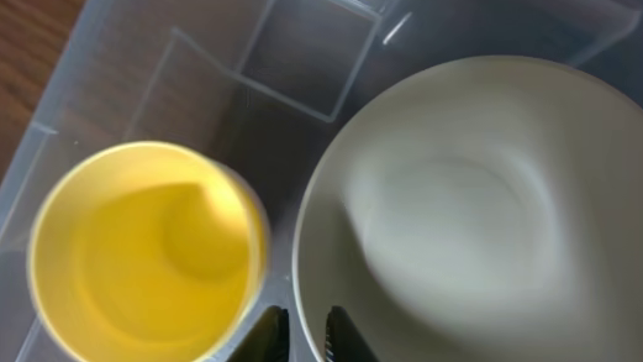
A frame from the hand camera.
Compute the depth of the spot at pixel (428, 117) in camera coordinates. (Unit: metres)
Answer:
Approximately 0.20 m.
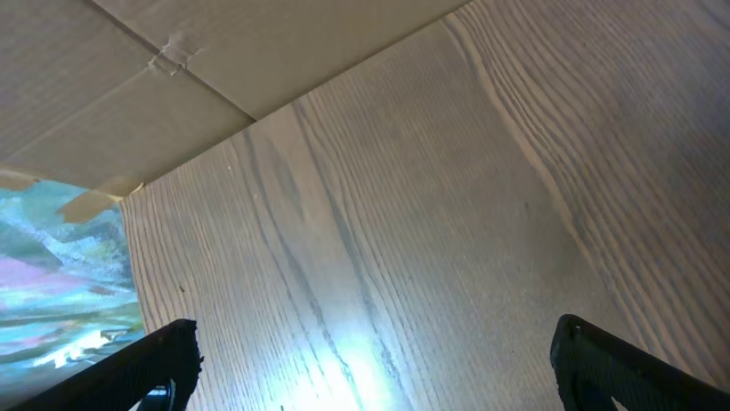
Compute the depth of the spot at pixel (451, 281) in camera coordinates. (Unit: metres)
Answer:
Approximately 0.34 m.
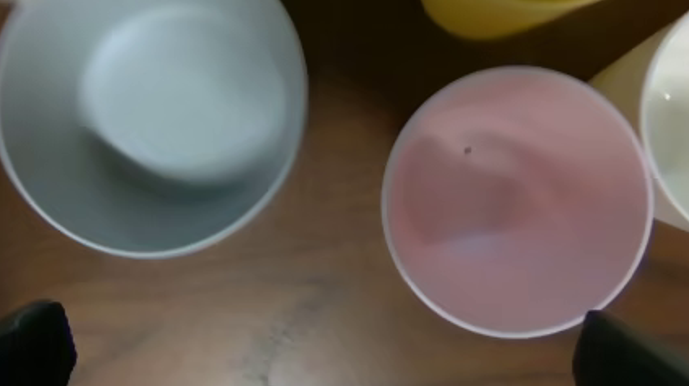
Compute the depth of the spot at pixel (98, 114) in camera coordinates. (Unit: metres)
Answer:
Approximately 0.23 m.
